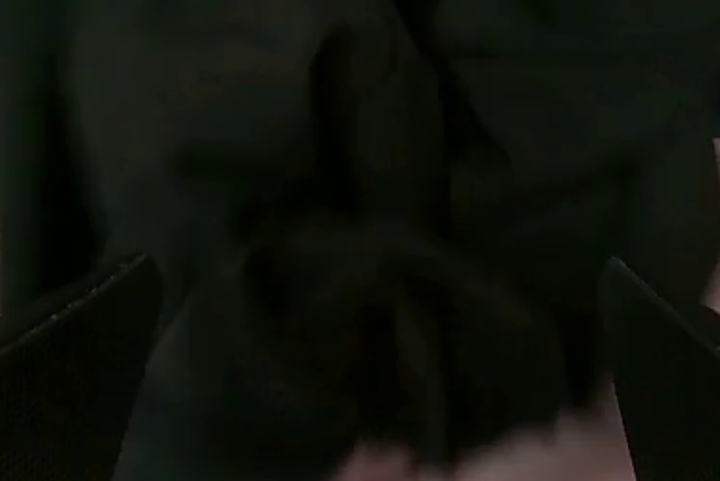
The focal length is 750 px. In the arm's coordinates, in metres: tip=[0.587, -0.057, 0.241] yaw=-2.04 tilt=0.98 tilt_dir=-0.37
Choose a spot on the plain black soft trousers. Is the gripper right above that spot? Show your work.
Plain black soft trousers: at (370, 100)
Spot straight below the gripper: (412, 267)
Gap right in the picture: about -0.011 m
Gap up in the picture: about 0.045 m
Picture right, in the arm's axes = (cos(yaw), sin(yaw)) = (cos(-2.04), sin(-2.04)) = (-0.452, -0.892)
Picture up, in the arm's axes = (-sin(yaw), cos(yaw)) = (0.892, -0.452)
Move = gap right * picture right + gap up * picture up = -0.011 * (-0.452, -0.892) + 0.045 * (0.892, -0.452) = (0.045, -0.011) m
Target = tip + move = (0.587, -0.057) + (0.045, -0.011) = (0.632, -0.068) m
Distance to move = sqrt(0.045^2 + (-0.011)^2) = 0.046 m
Lined up (within 0.02 m)? 0.046 >= 0.02, so no
